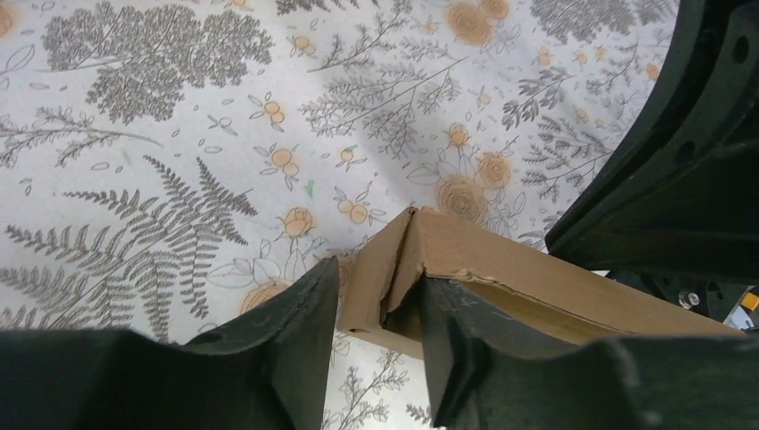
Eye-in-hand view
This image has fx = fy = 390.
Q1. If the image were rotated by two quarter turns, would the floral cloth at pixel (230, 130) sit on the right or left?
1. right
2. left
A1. 1

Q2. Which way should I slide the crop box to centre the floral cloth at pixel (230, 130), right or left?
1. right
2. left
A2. 2

